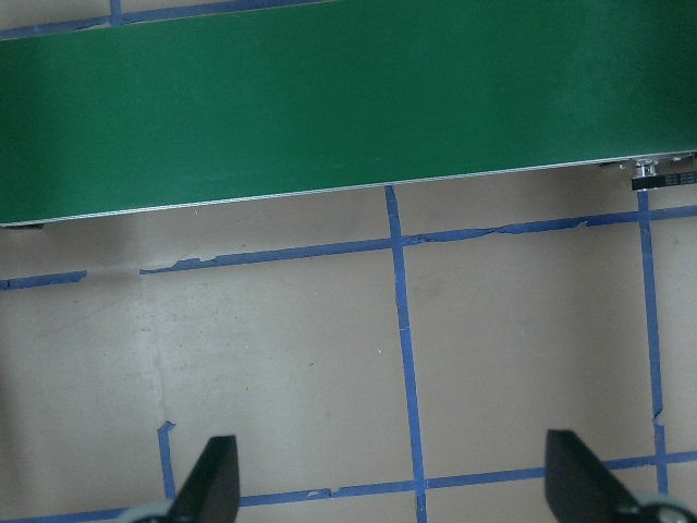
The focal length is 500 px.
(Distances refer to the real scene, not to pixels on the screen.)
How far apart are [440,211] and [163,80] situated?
26.9cm

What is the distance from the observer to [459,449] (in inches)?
19.58

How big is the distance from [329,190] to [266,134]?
6.8cm

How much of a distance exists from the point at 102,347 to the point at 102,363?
0.02m

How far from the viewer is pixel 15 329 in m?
0.49

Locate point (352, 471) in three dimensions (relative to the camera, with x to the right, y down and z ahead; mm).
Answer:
(-1, 209, 499)

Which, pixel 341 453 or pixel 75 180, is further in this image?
pixel 341 453

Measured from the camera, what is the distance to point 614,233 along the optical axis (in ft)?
1.59

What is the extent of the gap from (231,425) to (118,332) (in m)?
0.14

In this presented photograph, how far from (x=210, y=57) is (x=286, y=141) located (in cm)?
9.2

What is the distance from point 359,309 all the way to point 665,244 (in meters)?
0.30

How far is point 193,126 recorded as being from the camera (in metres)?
0.41

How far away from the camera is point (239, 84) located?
16.11 inches

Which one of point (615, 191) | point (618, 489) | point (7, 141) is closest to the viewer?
point (618, 489)

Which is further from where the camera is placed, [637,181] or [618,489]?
[637,181]

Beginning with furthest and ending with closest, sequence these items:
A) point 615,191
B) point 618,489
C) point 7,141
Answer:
point 615,191, point 7,141, point 618,489

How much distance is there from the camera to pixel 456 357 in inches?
19.40

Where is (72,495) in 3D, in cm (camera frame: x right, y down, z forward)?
(-28.2, 23.6, 50.3)

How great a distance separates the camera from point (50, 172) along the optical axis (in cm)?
41.1

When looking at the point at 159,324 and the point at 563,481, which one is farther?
the point at 159,324

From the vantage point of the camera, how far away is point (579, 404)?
1.620ft

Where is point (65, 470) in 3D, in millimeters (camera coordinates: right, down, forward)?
(-287, 210, 502)

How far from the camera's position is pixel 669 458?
0.49 m
